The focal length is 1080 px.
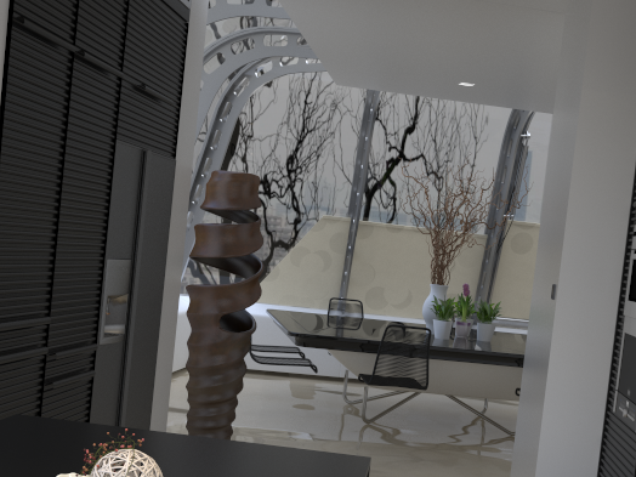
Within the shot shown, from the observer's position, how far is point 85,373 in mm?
4814

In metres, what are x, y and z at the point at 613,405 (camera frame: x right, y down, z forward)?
(1.30, 0.73, 4.64)

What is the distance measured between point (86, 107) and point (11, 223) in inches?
33.3

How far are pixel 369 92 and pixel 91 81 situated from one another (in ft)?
21.9

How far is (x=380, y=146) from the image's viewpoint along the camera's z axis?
37.5ft

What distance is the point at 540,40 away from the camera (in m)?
7.08

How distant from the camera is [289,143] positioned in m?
11.4

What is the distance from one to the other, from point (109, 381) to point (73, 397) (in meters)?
0.48

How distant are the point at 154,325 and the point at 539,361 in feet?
6.85

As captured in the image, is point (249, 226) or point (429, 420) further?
point (429, 420)

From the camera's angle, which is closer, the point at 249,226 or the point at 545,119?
the point at 249,226

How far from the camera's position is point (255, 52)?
378 inches

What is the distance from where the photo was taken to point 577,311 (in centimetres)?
478

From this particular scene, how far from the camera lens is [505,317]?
11995 millimetres

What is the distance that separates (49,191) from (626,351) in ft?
8.02

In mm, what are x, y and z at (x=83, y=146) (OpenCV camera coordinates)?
(-989, -385, 4618)

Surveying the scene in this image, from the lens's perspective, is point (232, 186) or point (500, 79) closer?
point (232, 186)

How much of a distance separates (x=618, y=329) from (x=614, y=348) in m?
0.10

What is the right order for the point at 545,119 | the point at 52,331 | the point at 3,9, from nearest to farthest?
the point at 3,9 < the point at 52,331 < the point at 545,119

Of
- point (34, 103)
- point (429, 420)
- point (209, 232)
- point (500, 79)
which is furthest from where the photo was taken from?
point (429, 420)

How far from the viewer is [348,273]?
11489mm

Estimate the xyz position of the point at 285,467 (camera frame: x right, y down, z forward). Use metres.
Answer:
(-0.08, 0.58, 2.67)

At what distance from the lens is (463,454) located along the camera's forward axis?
7.84 m
